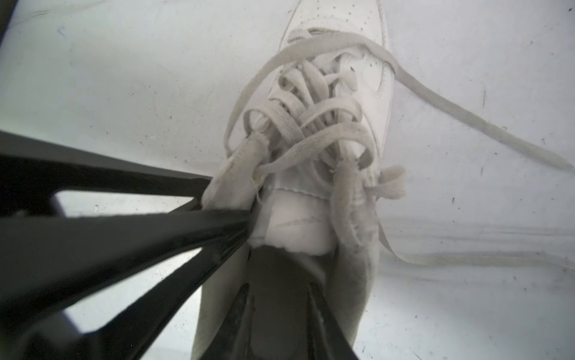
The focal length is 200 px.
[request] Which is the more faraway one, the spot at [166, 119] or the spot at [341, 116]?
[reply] spot at [166, 119]
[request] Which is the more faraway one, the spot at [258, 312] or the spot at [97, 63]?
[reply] spot at [97, 63]
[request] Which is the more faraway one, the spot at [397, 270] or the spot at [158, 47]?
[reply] spot at [158, 47]
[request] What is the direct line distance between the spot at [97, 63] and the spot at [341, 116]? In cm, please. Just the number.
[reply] 30.1
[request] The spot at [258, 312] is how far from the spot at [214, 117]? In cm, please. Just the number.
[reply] 16.8
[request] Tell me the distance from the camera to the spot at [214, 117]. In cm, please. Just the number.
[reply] 20.5
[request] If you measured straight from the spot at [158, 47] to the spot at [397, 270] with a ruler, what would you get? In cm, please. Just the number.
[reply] 31.9
